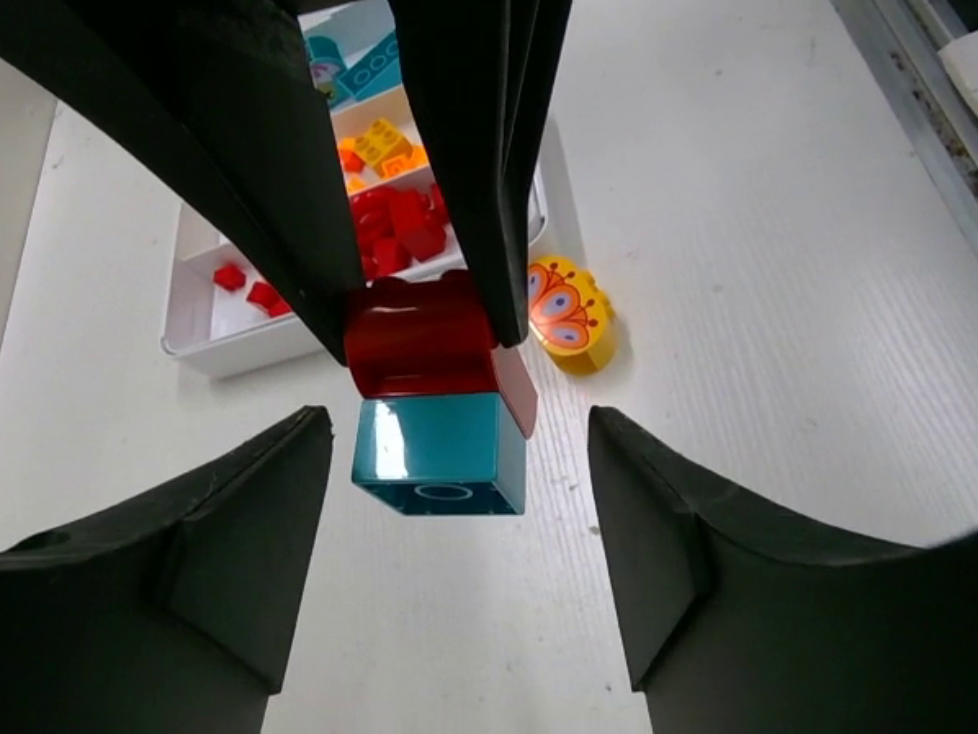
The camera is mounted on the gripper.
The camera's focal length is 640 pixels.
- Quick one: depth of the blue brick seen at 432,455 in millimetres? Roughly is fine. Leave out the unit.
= 130
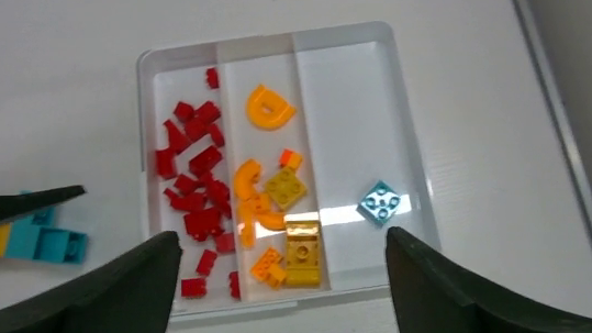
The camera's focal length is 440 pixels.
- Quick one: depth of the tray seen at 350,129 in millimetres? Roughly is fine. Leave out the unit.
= 454
